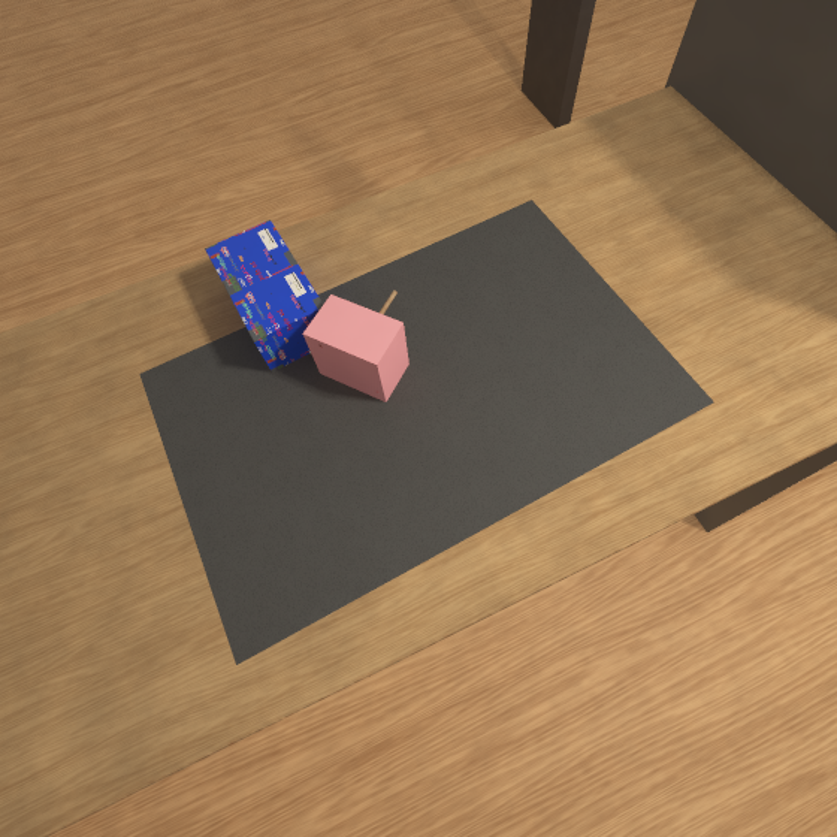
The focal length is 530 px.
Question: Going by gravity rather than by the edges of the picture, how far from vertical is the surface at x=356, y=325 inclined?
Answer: 90°

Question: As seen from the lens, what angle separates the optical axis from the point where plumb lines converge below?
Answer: 26°

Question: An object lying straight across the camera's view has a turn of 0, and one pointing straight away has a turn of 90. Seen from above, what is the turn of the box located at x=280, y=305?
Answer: 60°

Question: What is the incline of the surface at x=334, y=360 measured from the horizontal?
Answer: 90°

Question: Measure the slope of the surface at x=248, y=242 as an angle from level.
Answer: 0°

